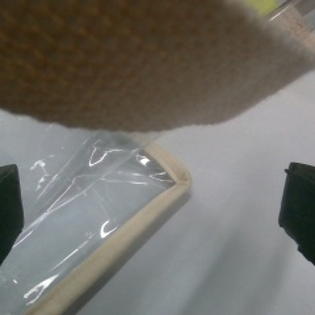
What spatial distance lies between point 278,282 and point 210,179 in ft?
0.22

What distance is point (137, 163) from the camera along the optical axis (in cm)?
17.9

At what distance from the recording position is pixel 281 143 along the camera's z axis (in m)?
0.23

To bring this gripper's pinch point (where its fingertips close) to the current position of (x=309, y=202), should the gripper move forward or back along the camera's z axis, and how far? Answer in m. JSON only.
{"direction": "back", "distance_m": 0.028}

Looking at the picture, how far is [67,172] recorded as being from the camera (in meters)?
0.17

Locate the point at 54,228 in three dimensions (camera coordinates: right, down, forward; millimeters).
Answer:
(-53, 37, 142)

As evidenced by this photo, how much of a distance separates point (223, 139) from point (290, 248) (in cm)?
8.5

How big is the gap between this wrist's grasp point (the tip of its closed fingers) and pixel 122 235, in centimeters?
4.1

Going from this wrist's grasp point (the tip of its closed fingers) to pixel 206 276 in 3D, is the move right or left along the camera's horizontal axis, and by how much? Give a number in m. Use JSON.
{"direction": "right", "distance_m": 0.029}

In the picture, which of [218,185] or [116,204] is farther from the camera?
[218,185]

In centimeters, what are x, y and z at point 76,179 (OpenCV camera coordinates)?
(-4.8, 1.3, 16.3)

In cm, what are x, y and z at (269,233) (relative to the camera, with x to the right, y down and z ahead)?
(6.4, 4.4, 17.3)

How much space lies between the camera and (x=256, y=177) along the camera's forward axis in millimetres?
200

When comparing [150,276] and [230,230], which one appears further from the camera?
[230,230]

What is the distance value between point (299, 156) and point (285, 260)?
0.09m

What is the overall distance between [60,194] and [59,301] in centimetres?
5.9

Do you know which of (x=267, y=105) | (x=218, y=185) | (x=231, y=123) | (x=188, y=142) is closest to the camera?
(x=218, y=185)

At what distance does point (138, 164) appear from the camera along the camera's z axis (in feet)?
0.58

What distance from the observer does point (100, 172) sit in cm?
16.9

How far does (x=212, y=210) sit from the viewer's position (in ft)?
0.57

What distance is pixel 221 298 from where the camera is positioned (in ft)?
0.46

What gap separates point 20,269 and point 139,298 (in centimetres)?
5.8

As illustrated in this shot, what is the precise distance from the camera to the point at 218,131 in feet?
0.74

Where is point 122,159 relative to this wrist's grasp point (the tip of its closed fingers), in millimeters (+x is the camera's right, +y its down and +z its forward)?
(-17, -6, 62)

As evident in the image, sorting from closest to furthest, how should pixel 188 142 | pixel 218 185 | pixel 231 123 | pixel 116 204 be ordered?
pixel 116 204 < pixel 218 185 < pixel 188 142 < pixel 231 123

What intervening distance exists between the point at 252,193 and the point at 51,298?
134 mm

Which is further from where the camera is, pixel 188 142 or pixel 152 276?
pixel 188 142
